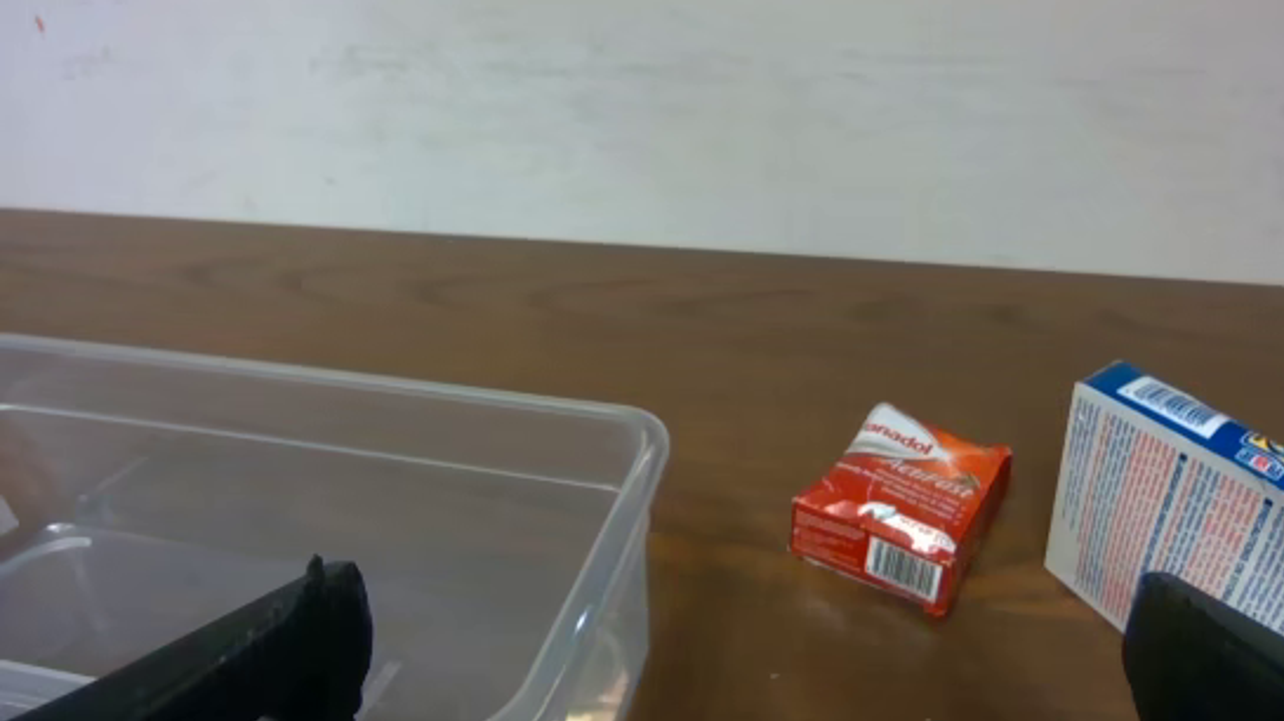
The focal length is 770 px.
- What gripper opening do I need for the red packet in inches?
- ~2.6 inches
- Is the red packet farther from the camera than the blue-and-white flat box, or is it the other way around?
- the red packet
